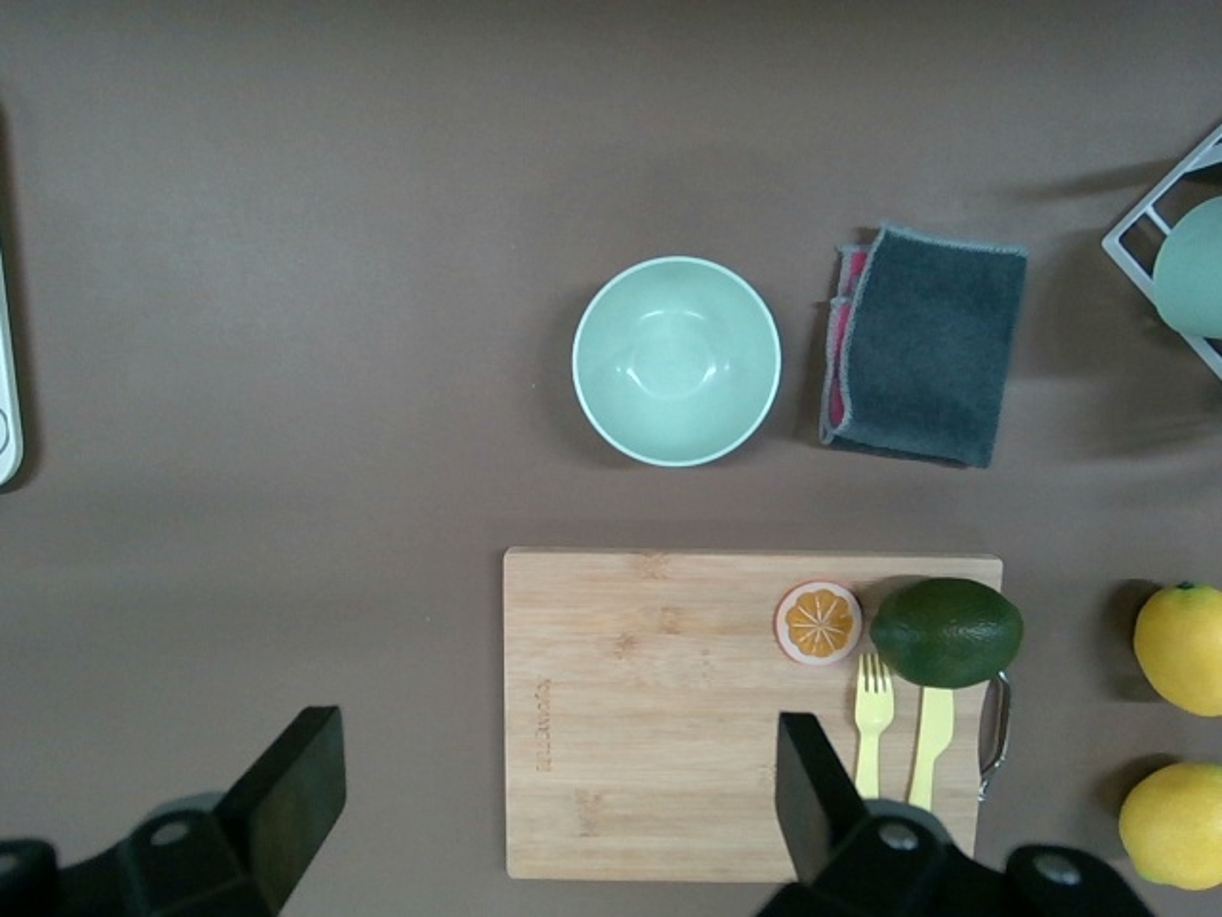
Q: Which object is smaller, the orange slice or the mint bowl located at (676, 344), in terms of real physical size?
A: the orange slice
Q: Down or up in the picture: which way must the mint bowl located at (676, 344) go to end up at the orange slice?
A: down
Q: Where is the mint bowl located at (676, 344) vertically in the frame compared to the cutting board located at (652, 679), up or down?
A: up
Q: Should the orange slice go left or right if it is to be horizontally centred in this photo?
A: left
